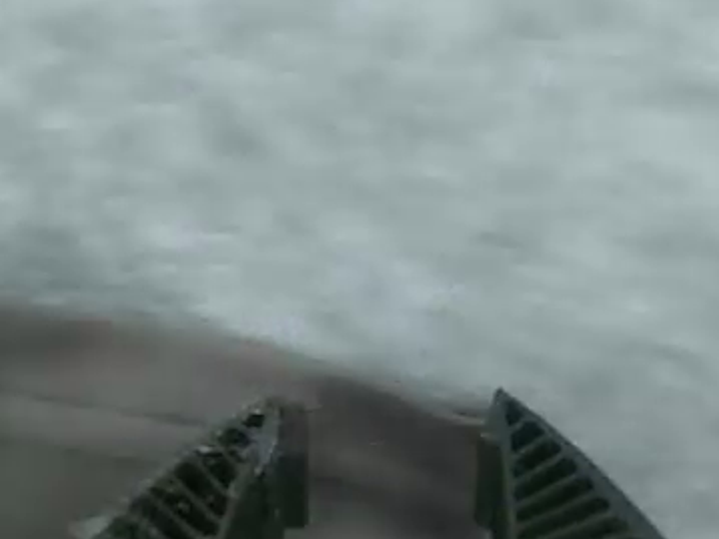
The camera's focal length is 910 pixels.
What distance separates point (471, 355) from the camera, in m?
~0.134 m
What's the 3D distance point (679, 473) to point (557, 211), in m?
~0.046 m
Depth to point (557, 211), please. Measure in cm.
~13.0 cm
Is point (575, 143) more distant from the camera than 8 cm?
Yes
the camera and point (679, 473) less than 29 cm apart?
Yes
